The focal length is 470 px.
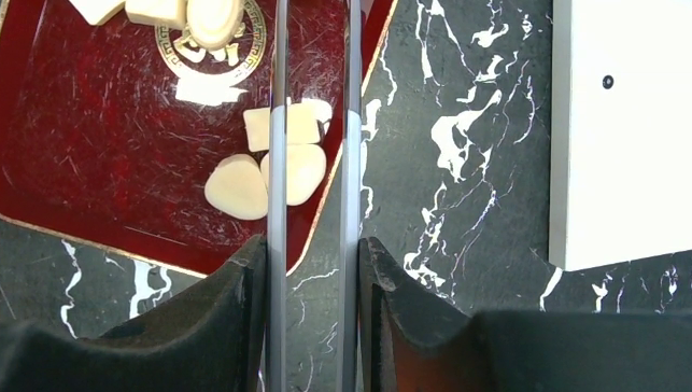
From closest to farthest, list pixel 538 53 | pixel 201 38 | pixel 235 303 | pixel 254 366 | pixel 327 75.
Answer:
pixel 235 303, pixel 254 366, pixel 201 38, pixel 327 75, pixel 538 53

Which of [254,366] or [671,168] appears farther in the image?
[671,168]

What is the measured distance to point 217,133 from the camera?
0.808 feet

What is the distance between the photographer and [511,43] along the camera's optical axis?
27.1 centimetres

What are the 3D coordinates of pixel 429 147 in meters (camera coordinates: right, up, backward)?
(0.049, 0.029, -0.273)

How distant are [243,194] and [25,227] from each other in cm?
10.4

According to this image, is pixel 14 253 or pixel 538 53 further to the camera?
pixel 538 53

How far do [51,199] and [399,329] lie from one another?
0.228m

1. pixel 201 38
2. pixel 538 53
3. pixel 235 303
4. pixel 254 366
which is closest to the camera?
pixel 235 303

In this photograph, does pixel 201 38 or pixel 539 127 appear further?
pixel 539 127

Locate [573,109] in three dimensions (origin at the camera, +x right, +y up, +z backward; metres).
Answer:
(0.129, 0.049, -0.266)

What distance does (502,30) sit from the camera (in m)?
0.269

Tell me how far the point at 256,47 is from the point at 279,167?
12.6 cm

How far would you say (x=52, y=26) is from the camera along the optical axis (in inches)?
8.72

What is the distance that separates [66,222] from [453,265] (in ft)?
0.711

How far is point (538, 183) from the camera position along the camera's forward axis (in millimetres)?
291

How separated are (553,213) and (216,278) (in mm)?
244

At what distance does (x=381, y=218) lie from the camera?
275mm

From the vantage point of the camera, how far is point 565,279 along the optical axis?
0.307 metres

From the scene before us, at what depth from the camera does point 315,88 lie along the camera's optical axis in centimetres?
25.2

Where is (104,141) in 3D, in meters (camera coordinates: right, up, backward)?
(-0.124, 0.028, -0.236)

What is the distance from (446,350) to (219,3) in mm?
221

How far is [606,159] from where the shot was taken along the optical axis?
10.88 inches
